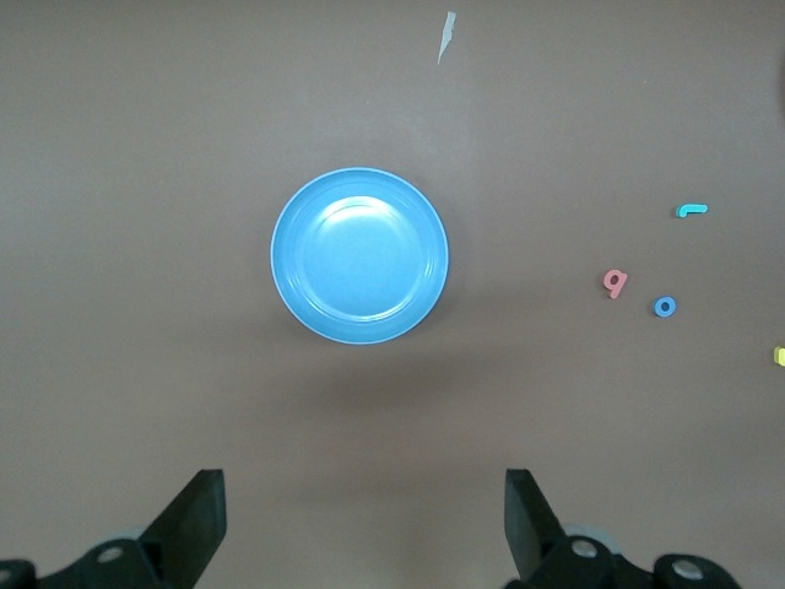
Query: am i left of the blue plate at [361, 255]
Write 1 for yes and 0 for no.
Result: 0
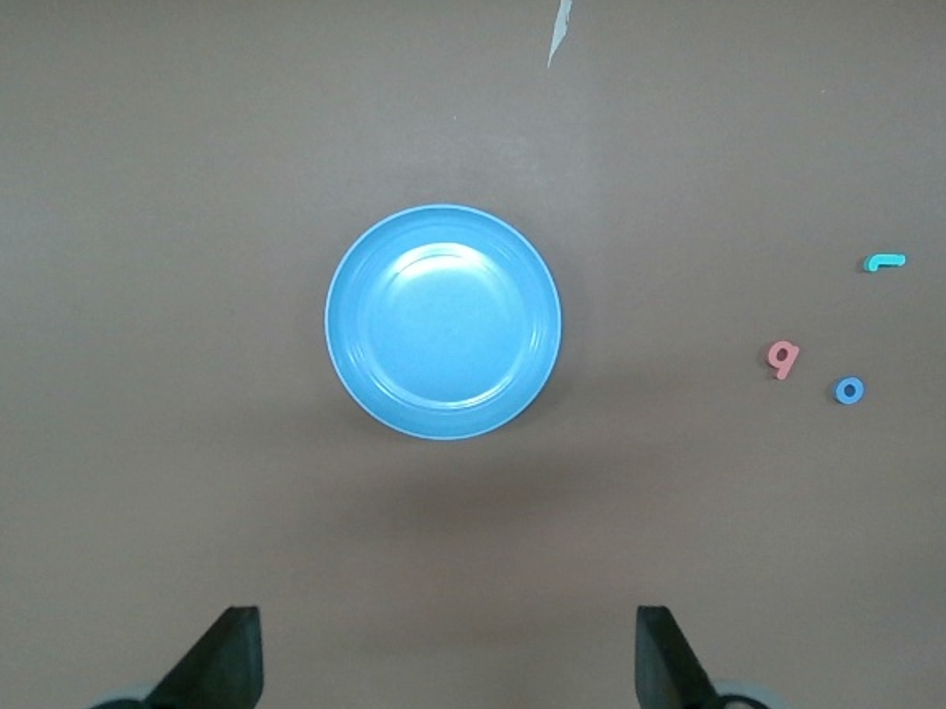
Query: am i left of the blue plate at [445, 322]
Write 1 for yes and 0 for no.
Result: 0
